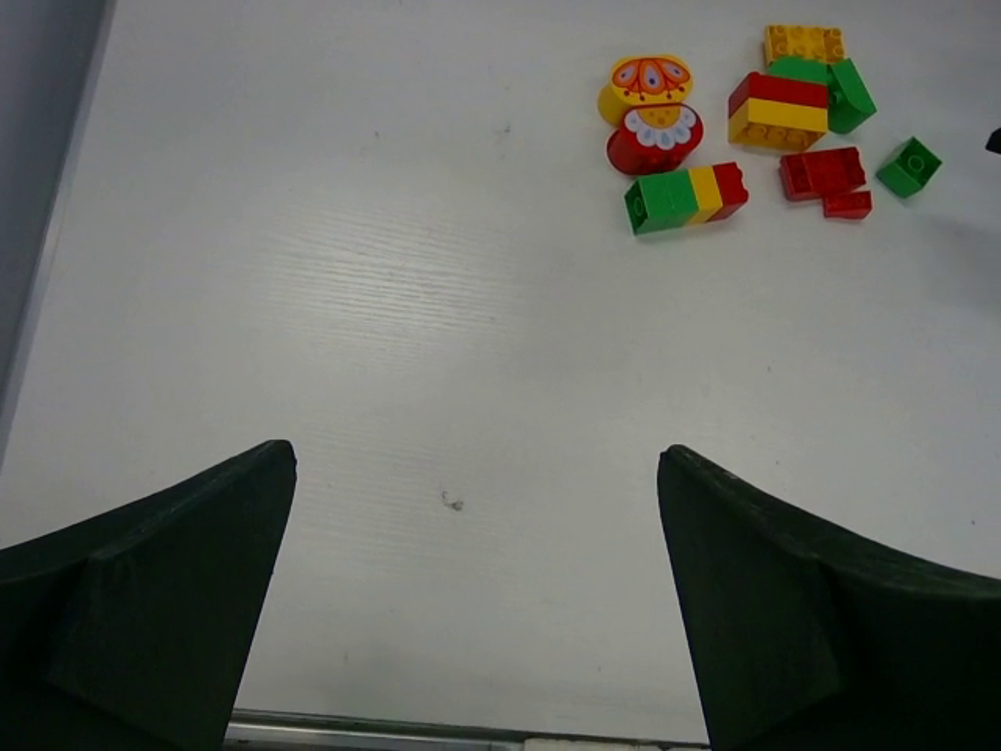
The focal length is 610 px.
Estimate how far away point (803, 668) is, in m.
0.078
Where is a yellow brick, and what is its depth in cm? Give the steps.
Pixel: (704, 179)
Edges: (704, 221), (706, 168)
Size in the image = sqrt((706 - 704)**2 + (221 - 168)**2) = 53 px
True size ~ 3.7 cm
Distance from the camera = focal length * true size / size in the image = 610 * 3.7 / 53 = 42.6 cm
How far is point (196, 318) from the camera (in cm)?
40.3
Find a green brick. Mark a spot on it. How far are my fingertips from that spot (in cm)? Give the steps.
Where the fingertips would meet: pixel (470, 454), depth ~ 14.9 cm
Green brick: pixel (662, 202), depth ~ 42.3 cm
Forward = object depth - fingertip depth = 42.3 - 14.9 = 27.4 cm
Right of the fingertips ~ 12.3 cm
Down from the fingertips ~ -14.4 cm
Total distance = sqrt(forward**2 + right**2 + down**2) = sqrt(27.4**2 + 12.3**2 + (-14.4)**2) = 33.3 cm
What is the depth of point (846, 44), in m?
0.501
